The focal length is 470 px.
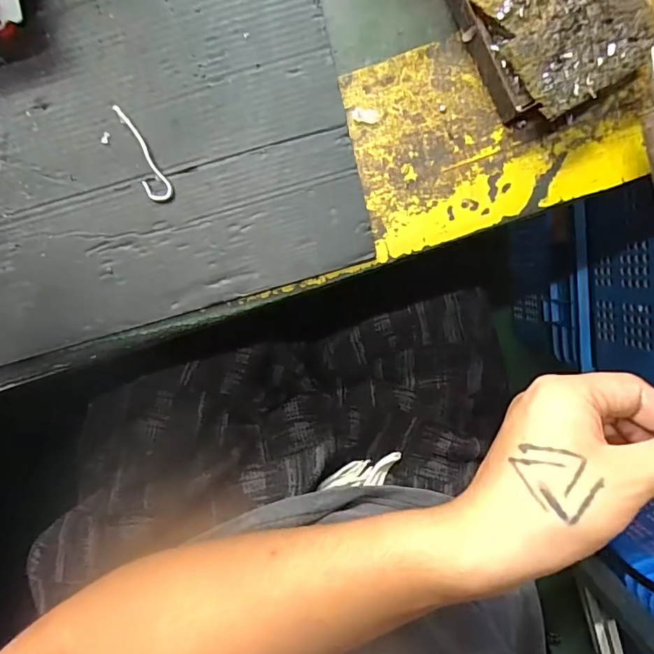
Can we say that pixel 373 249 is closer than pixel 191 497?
Yes

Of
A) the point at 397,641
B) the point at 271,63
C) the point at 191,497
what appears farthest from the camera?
the point at 191,497

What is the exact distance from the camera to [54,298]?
9.03 inches

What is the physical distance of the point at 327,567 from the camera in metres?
0.224

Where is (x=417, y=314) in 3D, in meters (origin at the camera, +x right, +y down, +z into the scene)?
(0.080, -0.011, 0.413)

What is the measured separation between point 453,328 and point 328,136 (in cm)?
23.8

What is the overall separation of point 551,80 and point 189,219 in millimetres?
174

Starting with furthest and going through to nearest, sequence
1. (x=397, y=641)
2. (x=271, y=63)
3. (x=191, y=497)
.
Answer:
(x=191, y=497), (x=397, y=641), (x=271, y=63)

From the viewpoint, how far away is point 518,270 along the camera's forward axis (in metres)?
0.891

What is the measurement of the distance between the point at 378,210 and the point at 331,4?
98 millimetres

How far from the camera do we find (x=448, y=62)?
22.1 centimetres

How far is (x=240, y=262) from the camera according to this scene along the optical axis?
225 millimetres

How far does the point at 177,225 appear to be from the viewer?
8.82 inches

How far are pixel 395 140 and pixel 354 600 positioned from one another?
8.57 inches

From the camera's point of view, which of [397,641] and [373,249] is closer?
[373,249]

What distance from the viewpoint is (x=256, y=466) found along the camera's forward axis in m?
0.343

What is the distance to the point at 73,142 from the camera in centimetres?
22.0

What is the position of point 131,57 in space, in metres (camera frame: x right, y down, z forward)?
(-0.091, -0.125, 0.217)

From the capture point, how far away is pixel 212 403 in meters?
0.337

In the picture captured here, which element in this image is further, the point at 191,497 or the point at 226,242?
the point at 191,497

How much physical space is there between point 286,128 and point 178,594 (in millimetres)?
232

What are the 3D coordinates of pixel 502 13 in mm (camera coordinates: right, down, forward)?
(77, -137, 204)

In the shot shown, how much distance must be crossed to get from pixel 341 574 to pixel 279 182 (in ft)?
0.616
